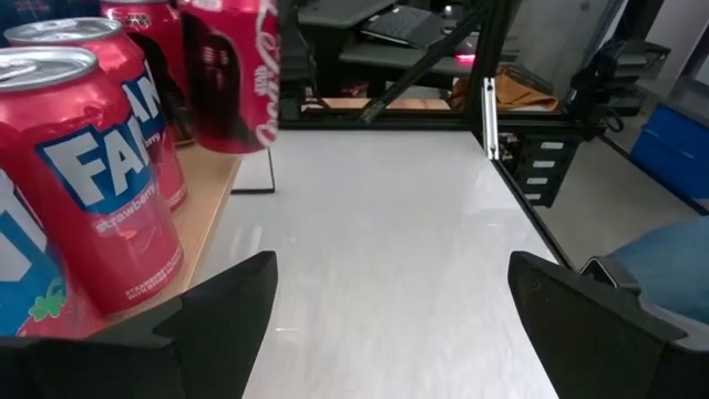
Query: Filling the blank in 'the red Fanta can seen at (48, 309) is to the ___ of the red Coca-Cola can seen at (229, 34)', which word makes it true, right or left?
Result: left
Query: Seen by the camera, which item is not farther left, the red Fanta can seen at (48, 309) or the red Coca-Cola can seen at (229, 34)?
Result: the red Coca-Cola can
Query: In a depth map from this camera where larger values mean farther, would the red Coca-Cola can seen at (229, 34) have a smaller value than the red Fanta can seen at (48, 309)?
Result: no
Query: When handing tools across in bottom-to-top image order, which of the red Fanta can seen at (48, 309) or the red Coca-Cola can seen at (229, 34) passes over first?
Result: the red Fanta can
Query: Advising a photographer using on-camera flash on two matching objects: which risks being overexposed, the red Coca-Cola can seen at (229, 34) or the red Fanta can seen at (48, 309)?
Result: the red Fanta can
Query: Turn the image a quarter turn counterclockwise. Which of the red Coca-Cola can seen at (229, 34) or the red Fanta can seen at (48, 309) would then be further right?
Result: the red Fanta can
